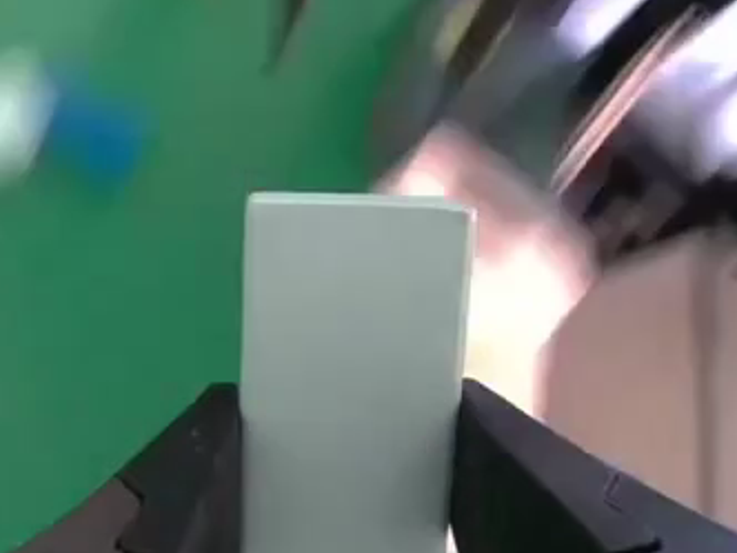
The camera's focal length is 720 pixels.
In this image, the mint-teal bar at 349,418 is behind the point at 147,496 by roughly three centimetres.
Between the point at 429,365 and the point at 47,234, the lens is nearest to the point at 429,365.
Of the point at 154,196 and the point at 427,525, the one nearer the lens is the point at 427,525.
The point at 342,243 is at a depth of ten centimetres.
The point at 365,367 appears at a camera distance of ten centimetres.
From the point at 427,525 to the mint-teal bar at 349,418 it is two centimetres.
